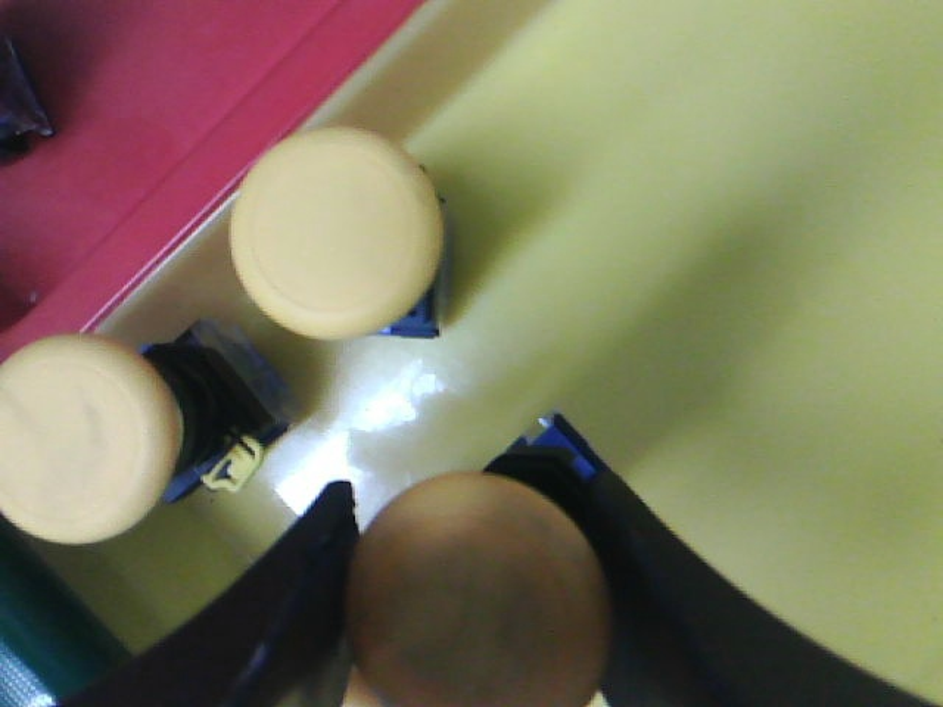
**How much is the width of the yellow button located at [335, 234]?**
approx. 3.8 cm

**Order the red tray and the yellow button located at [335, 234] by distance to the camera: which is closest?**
the yellow button

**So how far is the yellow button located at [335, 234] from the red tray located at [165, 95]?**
approx. 11.3 cm

